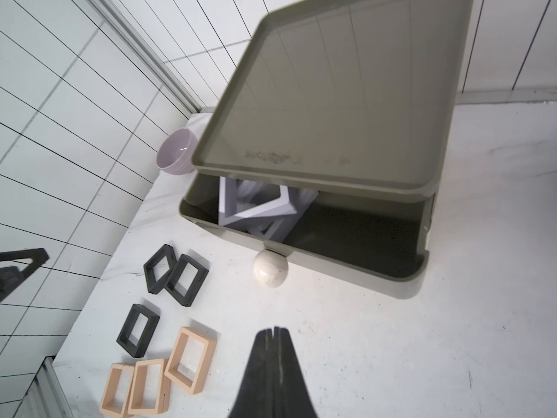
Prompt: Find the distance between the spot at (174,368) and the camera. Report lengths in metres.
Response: The spot at (174,368) sits about 0.377 metres away.

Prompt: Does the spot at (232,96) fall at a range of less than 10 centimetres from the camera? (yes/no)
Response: no

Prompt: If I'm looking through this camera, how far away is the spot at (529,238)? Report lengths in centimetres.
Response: The camera is 26.0 centimetres from the spot at (529,238).

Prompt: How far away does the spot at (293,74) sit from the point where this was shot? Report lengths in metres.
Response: Roughly 0.211 metres.

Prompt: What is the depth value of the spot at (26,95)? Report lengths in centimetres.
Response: 44.8 centimetres.

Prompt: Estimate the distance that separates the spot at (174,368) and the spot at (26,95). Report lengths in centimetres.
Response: ~56.0 centimetres

